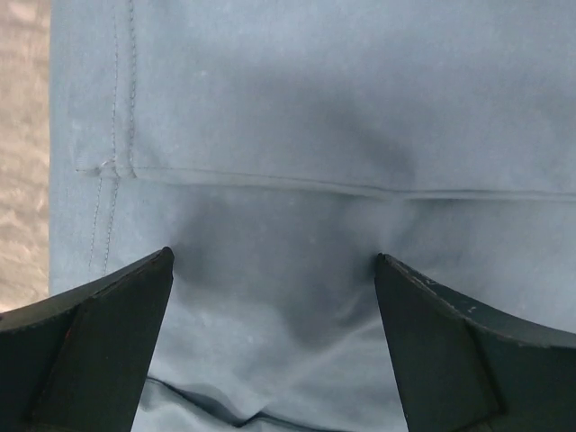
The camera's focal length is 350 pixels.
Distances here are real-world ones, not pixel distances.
Pixel <425, 52> and pixel <359, 215> sit about 65 millimetres from each other.
Between pixel <359, 215> and pixel <185, 393>, the lens is nearest to pixel <359, 215>.
Pixel <316, 366> has a depth from the camera of 168 millimetres.
Measured from the camera, pixel <415, 155> is 129 millimetres away.
The range from the camera to pixel <346, 114> is 132 millimetres.
Pixel <425, 52> lies at roughly 126 millimetres from the camera.
The camera sees pixel <406, 72> at a depth of 128 millimetres.
